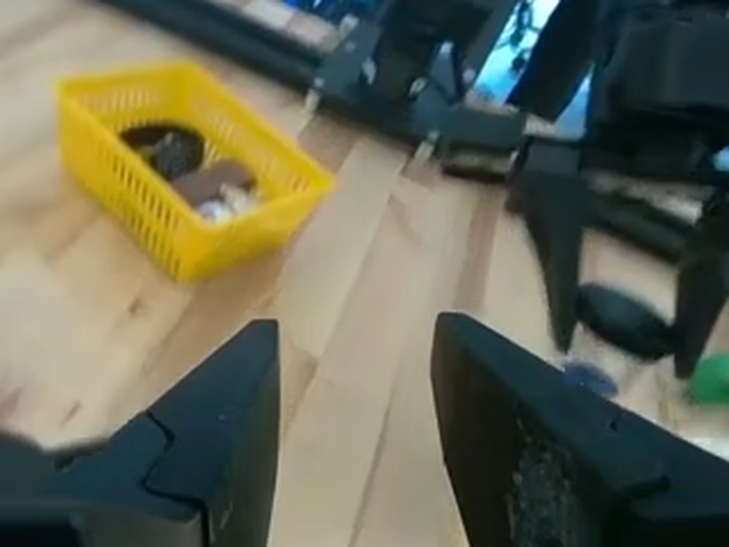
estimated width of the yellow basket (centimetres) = 15.8
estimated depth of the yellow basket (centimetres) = 48.9
